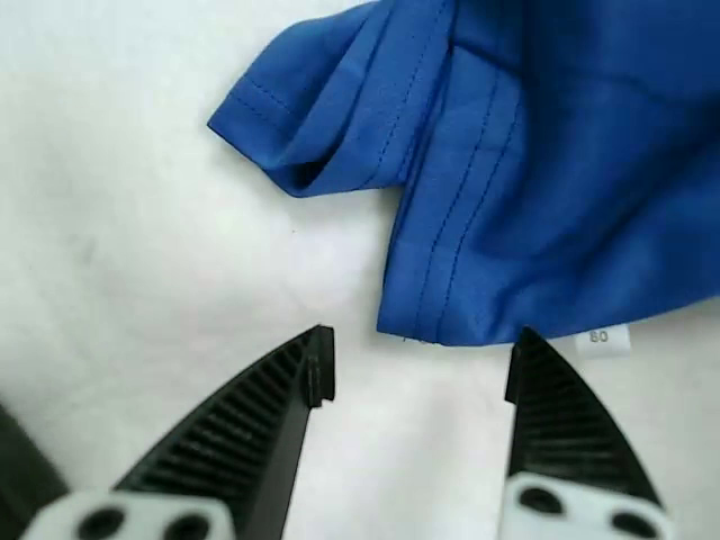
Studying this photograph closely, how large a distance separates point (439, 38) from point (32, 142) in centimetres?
14.7

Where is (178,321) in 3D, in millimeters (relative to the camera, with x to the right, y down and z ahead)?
(-63, 18, 176)

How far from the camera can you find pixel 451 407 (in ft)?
0.537

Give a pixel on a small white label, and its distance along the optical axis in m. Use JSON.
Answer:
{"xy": [596, 336], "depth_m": 0.155}

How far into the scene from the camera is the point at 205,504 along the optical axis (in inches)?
2.88

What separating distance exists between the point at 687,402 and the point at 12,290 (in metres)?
0.229

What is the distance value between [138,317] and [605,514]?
0.155 metres

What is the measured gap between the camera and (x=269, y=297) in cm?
17.1

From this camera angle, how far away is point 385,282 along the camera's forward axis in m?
0.151

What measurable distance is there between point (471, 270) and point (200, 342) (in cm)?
9.5

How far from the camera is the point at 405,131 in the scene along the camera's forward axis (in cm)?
13.9

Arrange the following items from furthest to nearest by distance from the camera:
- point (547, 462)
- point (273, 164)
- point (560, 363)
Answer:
point (273, 164) > point (560, 363) > point (547, 462)

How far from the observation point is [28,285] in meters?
0.184

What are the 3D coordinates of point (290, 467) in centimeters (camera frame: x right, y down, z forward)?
(-1.4, 4.0, 10.3)

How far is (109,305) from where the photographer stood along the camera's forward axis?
17.9cm

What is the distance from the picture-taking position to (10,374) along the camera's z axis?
0.186 meters

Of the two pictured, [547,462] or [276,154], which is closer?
[547,462]
